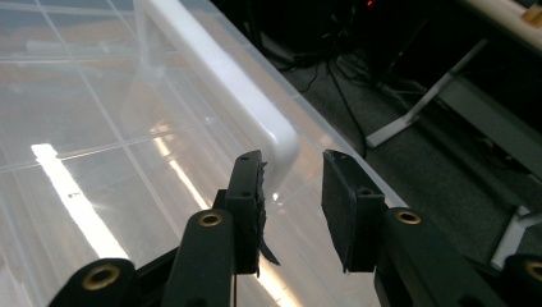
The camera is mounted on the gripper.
[request] Report the depth value at the spot at pixel column 399, row 179. [meters]
[reply] 1.37 metres
[request] Report the depth value at the spot at pixel column 476, row 91. [meters]
[reply] 1.35 metres
[request] Report the depth value at the spot at pixel column 225, row 244. [meters]
[reply] 0.06 metres
